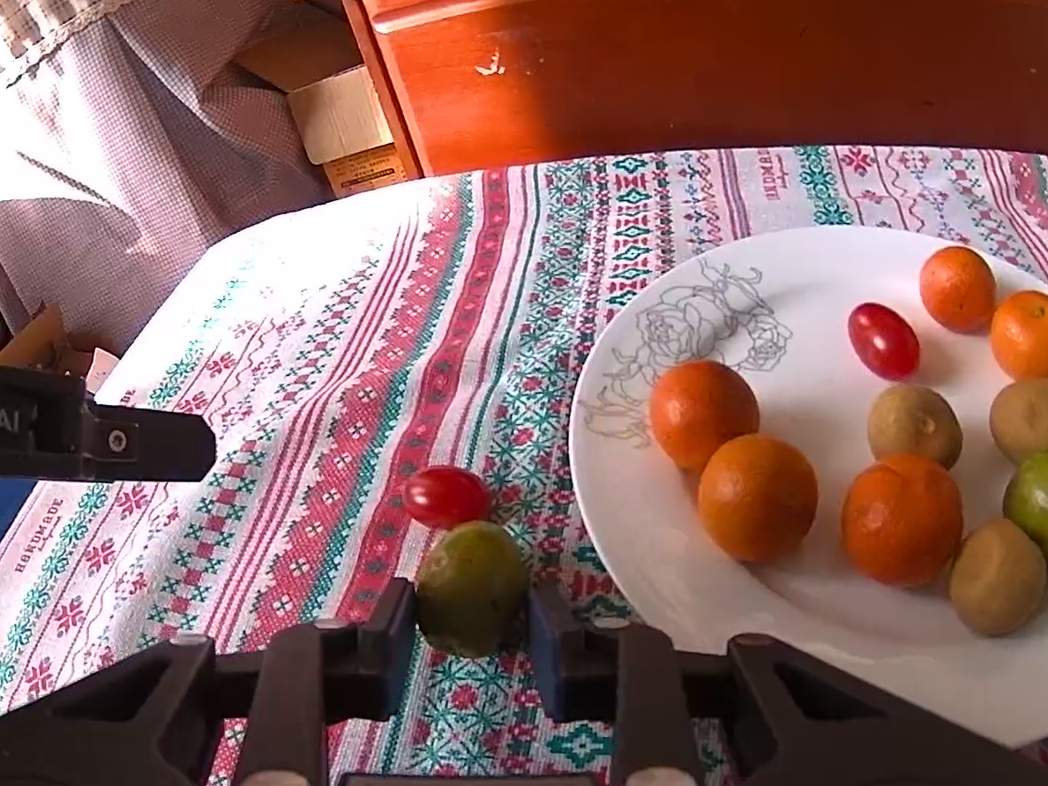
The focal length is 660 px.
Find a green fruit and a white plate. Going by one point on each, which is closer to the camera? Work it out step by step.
Green fruit: pixel (473, 581), depth ≈ 13.8 cm
White plate: pixel (767, 303), depth ≈ 21.6 cm
Depths: 13.8 < 21.6
Closer to the camera: green fruit
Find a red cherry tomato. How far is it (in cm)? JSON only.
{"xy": [884, 342], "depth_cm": 17.3}
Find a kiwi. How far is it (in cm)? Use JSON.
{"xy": [909, 418], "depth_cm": 14.1}
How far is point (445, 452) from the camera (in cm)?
21.8
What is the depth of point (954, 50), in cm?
21.0
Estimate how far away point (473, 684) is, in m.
0.16
